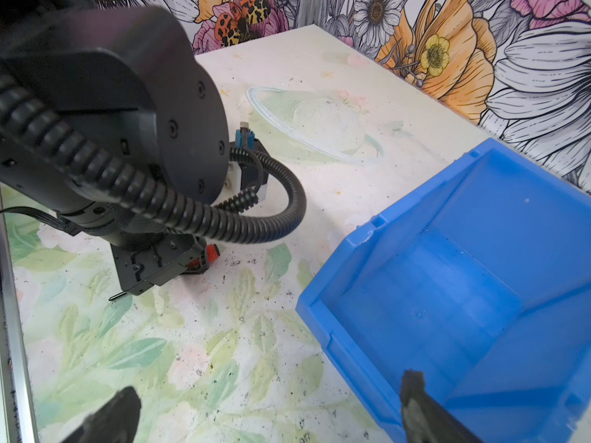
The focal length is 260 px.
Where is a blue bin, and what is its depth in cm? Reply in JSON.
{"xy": [491, 286], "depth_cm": 30.2}
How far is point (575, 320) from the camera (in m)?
0.20
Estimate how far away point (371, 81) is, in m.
0.53
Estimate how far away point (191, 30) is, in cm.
58.5
